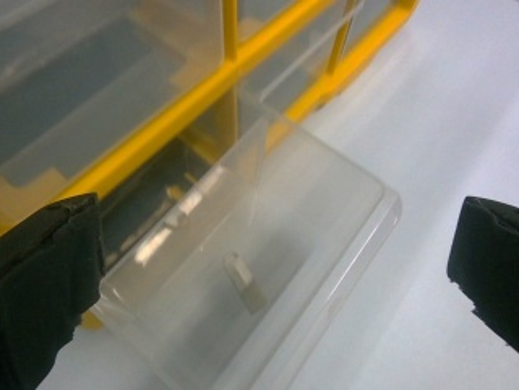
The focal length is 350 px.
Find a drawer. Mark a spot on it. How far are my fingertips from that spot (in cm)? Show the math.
Where the fingertips would meet: at (273, 218), depth ≈ 11.4 cm
Drawer: at (224, 290), depth ≈ 23.3 cm
Ahead = object depth - fingertip depth = 23.3 - 11.4 = 11.9 cm
Right of the fingertips ≈ -2.2 cm
Down from the fingertips ≈ 5.5 cm
Total distance = √(ahead² + right² + down²) = √(11.9² + (-2.2)² + 5.5²) = 13.3 cm
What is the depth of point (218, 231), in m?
0.251
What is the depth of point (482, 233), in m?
0.077
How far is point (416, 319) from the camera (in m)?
0.227
